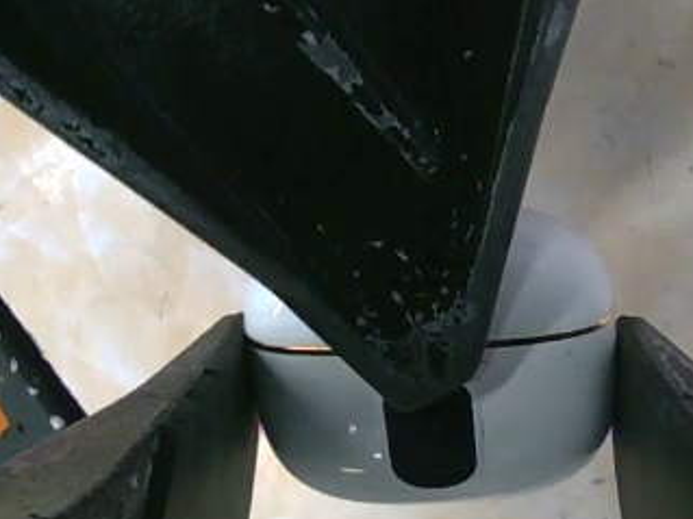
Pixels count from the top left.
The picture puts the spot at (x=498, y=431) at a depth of thirteen centimetres.
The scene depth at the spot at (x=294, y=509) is twenty-two centimetres.
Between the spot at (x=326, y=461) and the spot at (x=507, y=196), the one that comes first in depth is the spot at (x=507, y=196).
